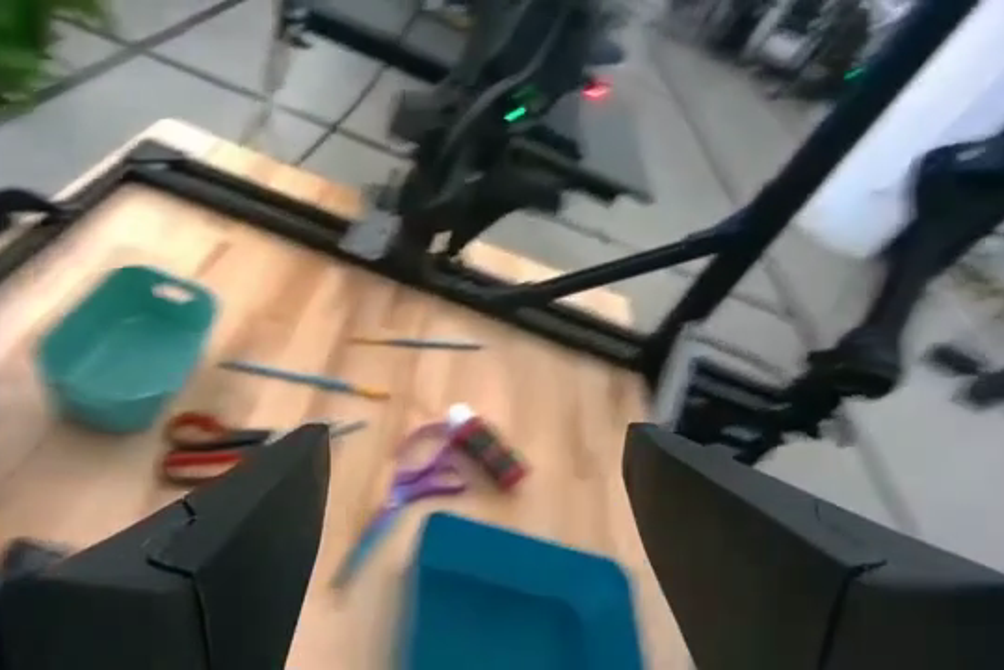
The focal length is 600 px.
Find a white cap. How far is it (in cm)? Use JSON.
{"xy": [460, 415], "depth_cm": 62.4}
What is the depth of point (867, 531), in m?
0.07
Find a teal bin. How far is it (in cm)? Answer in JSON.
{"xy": [119, 350], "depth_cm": 56.4}
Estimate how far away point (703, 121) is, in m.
4.78
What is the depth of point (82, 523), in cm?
44.5
